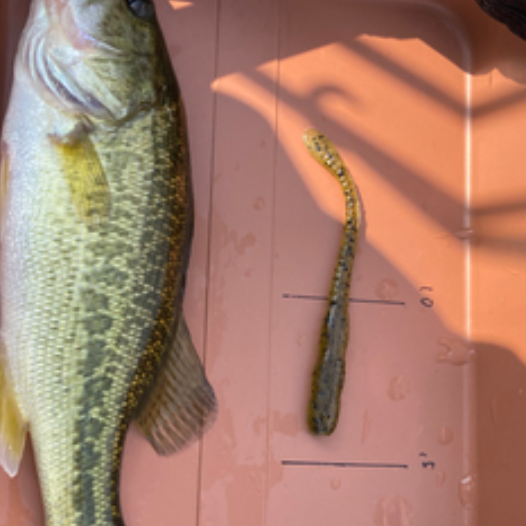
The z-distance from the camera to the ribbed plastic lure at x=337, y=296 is 31.0 cm.
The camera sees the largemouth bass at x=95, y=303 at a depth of 26.3 cm.
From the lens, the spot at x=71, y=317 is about 26.2 cm away.
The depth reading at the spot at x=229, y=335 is 30.4 cm.
